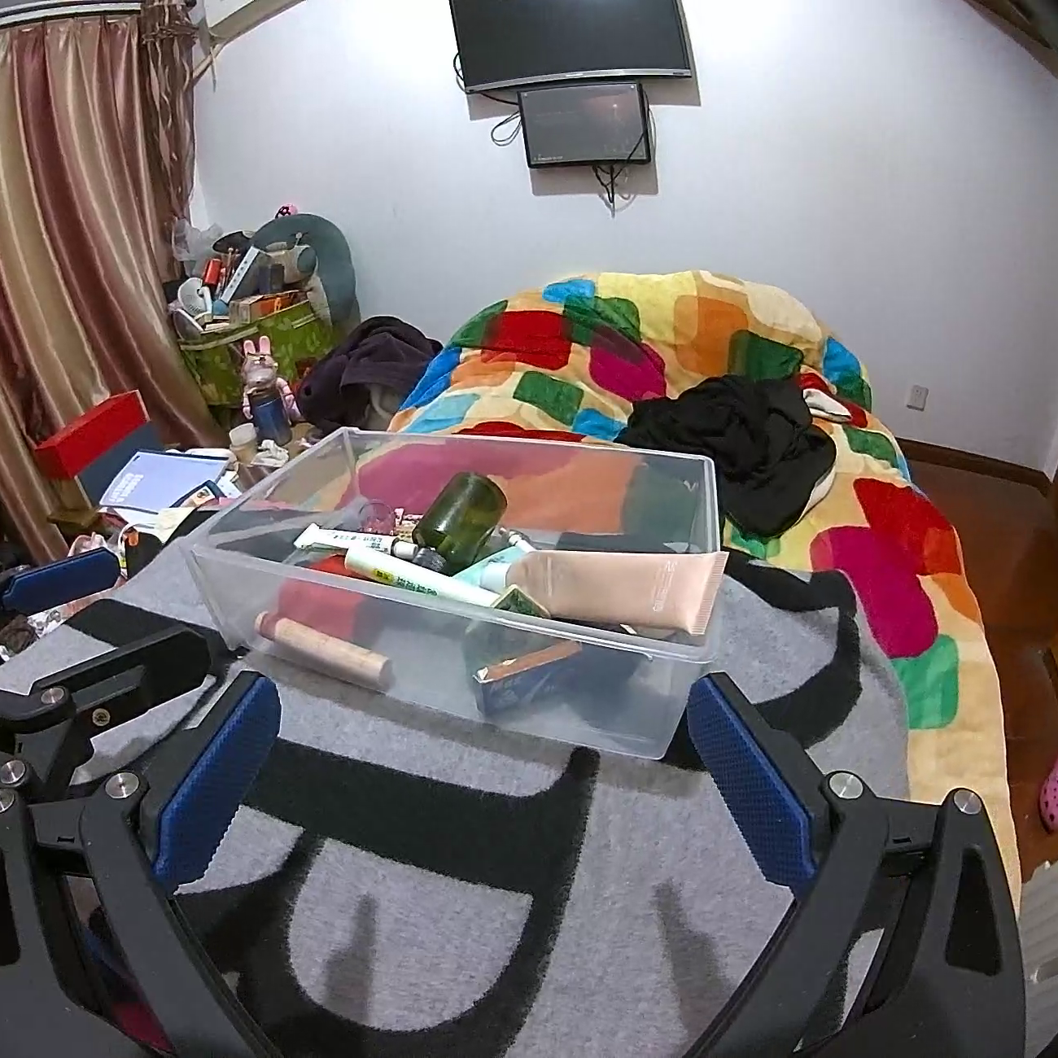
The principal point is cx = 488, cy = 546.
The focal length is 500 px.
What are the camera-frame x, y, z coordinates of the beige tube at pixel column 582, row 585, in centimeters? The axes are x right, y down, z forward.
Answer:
[4.5, 2.0, 21.7]
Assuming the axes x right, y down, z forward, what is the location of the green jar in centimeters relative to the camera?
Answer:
[-1.1, -1.2, 29.4]
